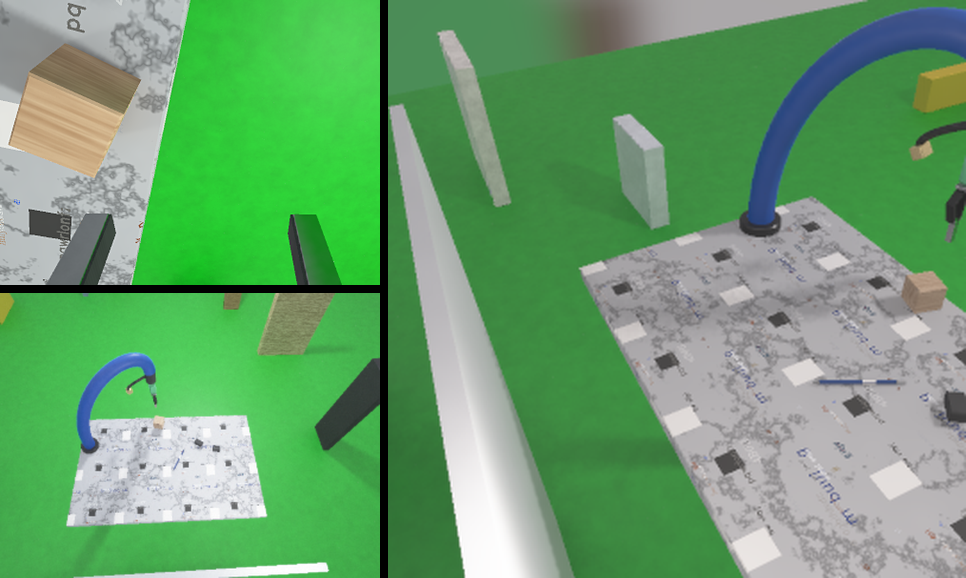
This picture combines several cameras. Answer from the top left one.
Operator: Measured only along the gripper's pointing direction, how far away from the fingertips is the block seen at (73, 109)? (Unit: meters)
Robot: 0.067 m from the fingertips.
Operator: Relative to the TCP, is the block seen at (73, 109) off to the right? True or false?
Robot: false
